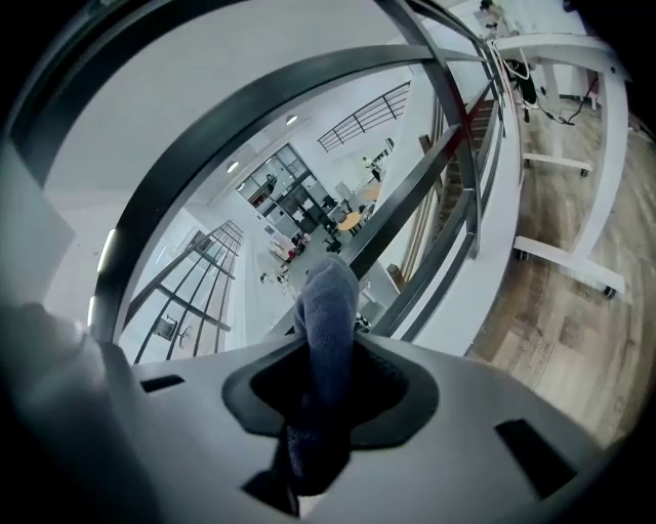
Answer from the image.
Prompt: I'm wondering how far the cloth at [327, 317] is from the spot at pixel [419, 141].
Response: about 351 centimetres

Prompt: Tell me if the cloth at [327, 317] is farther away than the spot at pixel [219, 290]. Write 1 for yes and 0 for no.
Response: 0

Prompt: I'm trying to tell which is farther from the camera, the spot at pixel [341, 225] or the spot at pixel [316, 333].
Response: the spot at pixel [341, 225]

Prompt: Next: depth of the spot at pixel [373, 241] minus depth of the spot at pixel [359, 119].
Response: about -443 centimetres

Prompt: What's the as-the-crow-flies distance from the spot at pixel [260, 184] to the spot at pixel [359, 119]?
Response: about 550 centimetres

